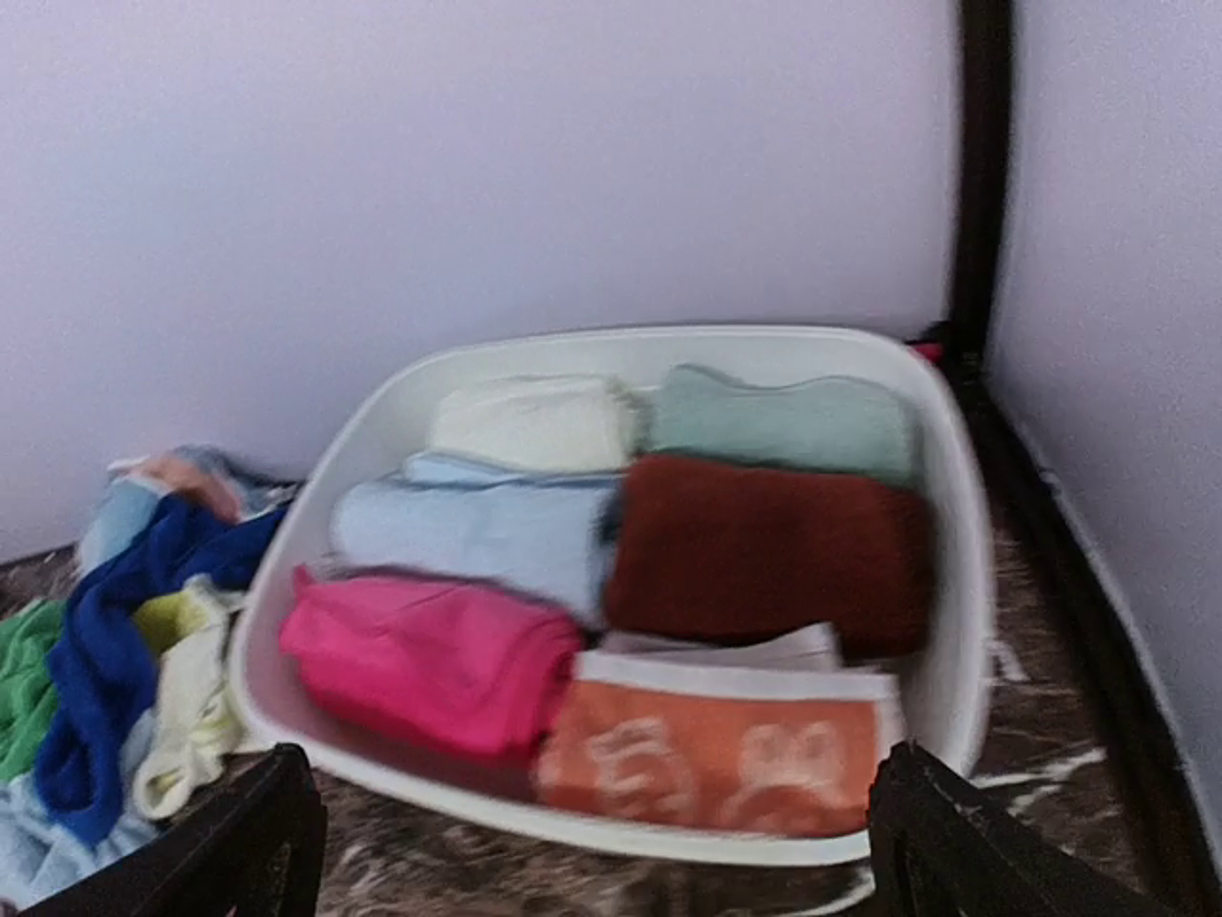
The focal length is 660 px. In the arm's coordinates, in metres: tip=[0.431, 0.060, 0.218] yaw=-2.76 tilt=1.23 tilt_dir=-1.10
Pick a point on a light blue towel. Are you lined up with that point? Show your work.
Light blue towel: at (524, 535)
Going straight down, the gripper lands at: (716, 902)
Gap right in the image: about -0.073 m
Gap up in the image: about 0.168 m
Image right, in the arm's axes = (cos(yaw), sin(yaw)) = (cos(-2.76), sin(-2.76)) = (-0.928, -0.372)
Image up, in the arm's axes = (-sin(yaw), cos(yaw)) = (0.372, -0.928)
Move = gap right * image right + gap up * image up = -0.073 * (-0.928, -0.372) + 0.168 * (0.372, -0.928) = (0.130, -0.129) m
Target = tip + move = (0.431, 0.060) + (0.130, -0.129) = (0.561, -0.069) m
Length of the move = sqrt(0.130^2 + (-0.129)^2) = 0.183 m
Lined up (within 0.02 m)? 0.183 >= 0.02, so no
